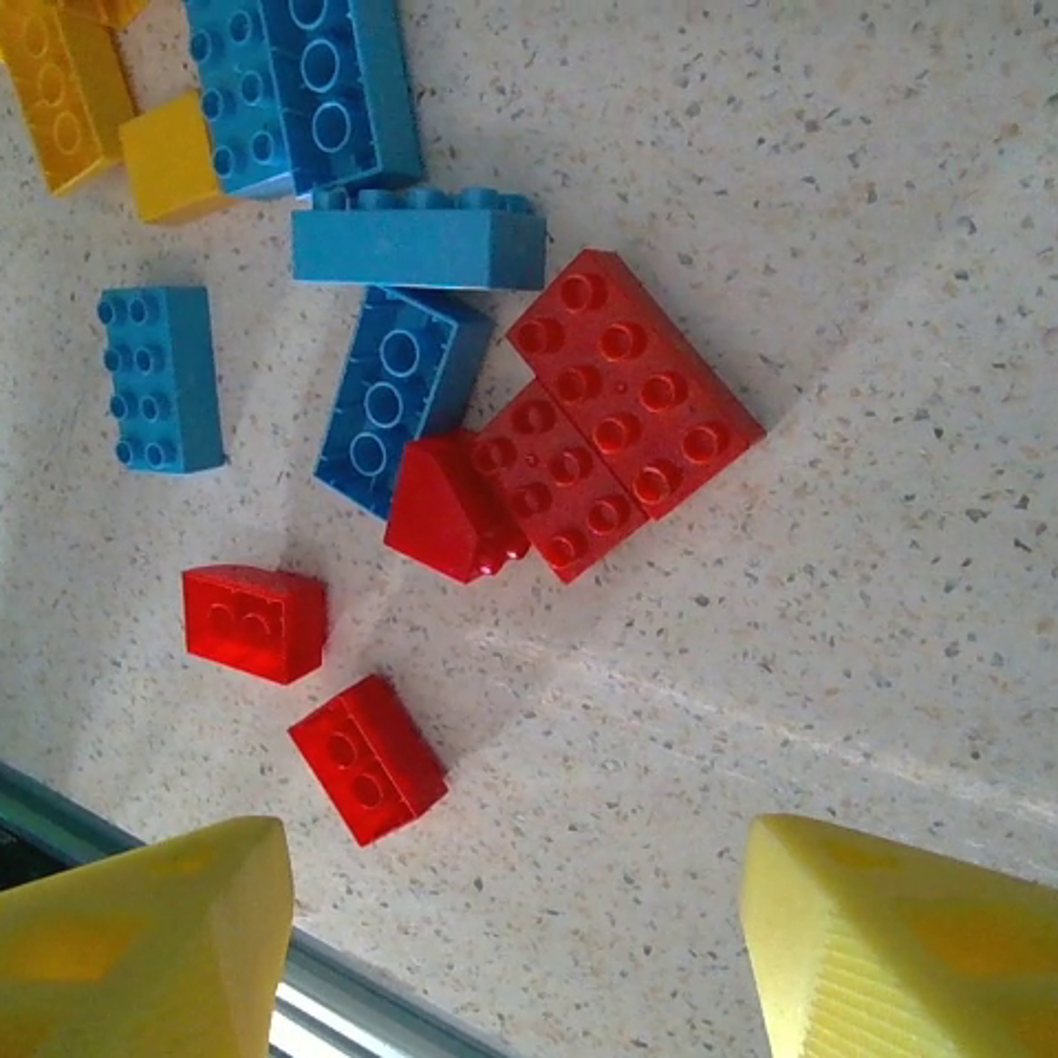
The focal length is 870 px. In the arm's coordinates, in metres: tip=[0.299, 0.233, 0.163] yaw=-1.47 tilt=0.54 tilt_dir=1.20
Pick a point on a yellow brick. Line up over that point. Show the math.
Yellow brick: pixel (173, 175)
Spot straight below the gripper: (787, 554)
Offset right in the picture ≈ -0.193 m
Offset up in the picture ≈ 0.108 m
Picture right, in the arm's axes = (cos(yaw), sin(yaw)) = (cos(-1.47), sin(-1.47)) = (0.101, -0.995)
Picture up, in the arm's axes = (-sin(yaw), cos(yaw)) = (0.995, 0.101)
Move = offset right × picture right + offset up × picture up = -0.193 × (0.101, -0.995) + 0.108 × (0.995, 0.101) = (0.088, 0.203) m
Goal = tip + move = (0.299, 0.233) + (0.088, 0.203) = (0.387, 0.436) m
Length of the move = √(0.088² + 0.203²) = 0.221 m
Lined up before moving (within 0.02 m)? 0.221 ≥ 0.02, so no
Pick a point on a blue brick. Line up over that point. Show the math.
Blue brick: pixel (157, 358)
Spot straight below the gripper: (787, 554)
Offset right in the picture ≈ -0.202 m
Offset up in the picture ≈ 0.051 m
Picture right, in the arm's axes = (cos(yaw), sin(yaw)) = (cos(-1.47), sin(-1.47)) = (0.101, -0.995)
Picture up, in the arm's axes = (-sin(yaw), cos(yaw)) = (0.995, 0.101)
Move = offset right × picture right + offset up × picture up = -0.202 × (0.101, -0.995) + 0.051 × (0.995, 0.101) = (0.030, 0.206) m
Goal = tip + move = (0.299, 0.233) + (0.030, 0.206) = (0.329, 0.439) m
Length of the move = √(0.030² + 0.206²) = 0.208 m
Lined up before moving (within 0.02 m)? 0.208 ≥ 0.02, so no
